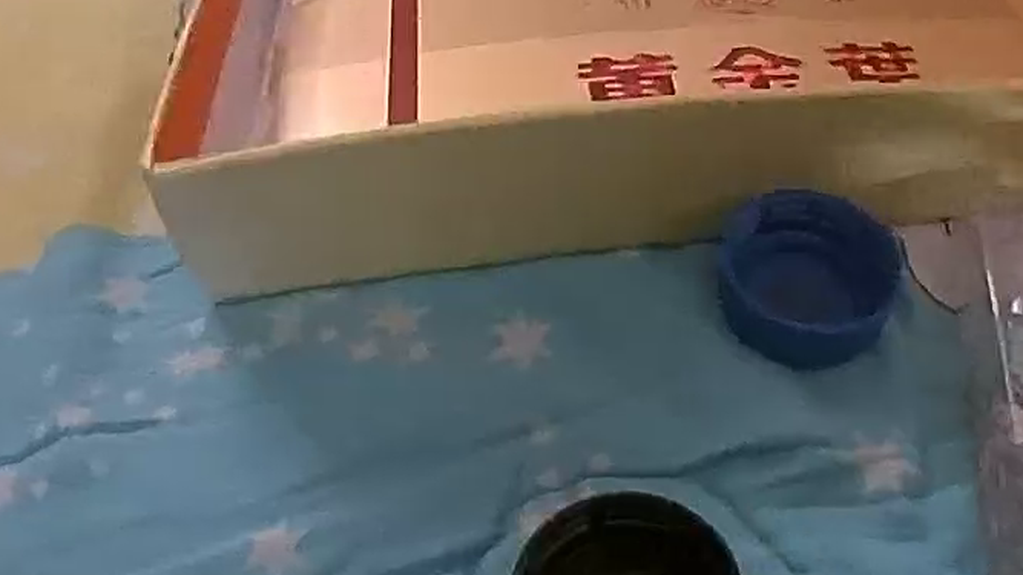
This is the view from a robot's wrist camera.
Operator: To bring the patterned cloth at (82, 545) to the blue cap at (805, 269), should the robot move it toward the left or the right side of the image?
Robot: Right
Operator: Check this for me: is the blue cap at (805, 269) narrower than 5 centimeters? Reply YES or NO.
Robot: YES
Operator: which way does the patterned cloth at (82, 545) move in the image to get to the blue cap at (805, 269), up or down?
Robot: Up
